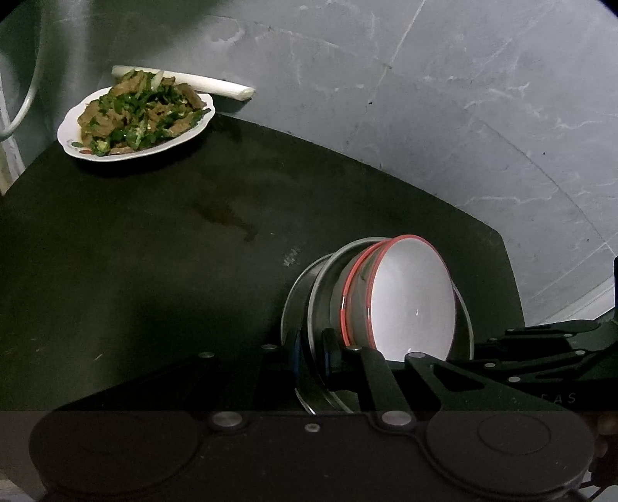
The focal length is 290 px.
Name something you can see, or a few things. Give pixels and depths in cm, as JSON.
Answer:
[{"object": "dark table", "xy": [174, 251], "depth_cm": 22.4}, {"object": "white leek stalk", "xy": [208, 83], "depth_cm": 29.9}]

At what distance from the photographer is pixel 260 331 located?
0.704 feet

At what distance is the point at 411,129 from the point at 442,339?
0.293m

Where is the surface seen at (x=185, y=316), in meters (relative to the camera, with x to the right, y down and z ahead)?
(-0.098, 0.041, 0.199)

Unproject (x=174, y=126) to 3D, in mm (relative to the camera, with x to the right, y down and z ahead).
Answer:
(-152, -148, 259)

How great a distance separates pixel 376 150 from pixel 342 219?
143 mm

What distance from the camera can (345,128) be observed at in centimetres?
35.9

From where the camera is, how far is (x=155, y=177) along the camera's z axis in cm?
25.8

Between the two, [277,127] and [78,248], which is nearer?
[78,248]

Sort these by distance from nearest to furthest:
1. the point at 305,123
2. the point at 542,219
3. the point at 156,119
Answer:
1. the point at 156,119
2. the point at 305,123
3. the point at 542,219

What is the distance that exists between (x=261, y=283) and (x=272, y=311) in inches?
1.04

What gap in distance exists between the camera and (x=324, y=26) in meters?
0.247

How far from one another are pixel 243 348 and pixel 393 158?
326mm

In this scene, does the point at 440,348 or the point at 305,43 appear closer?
the point at 440,348

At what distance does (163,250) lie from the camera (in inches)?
8.70

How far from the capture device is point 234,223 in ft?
0.856

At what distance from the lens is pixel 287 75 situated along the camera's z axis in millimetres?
305

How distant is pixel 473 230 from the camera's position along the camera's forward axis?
0.410 meters
